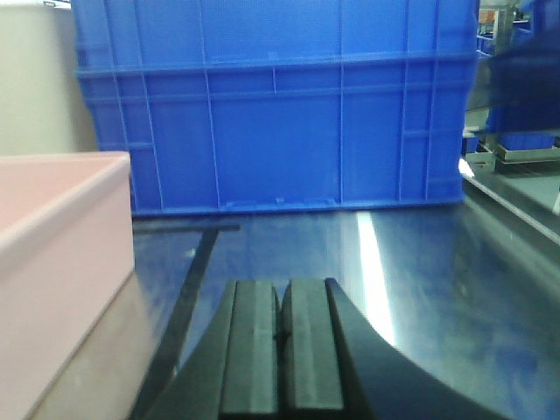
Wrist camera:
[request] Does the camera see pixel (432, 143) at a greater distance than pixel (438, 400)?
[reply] yes
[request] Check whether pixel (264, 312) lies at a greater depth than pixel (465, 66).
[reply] no
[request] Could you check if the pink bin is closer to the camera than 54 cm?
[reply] yes
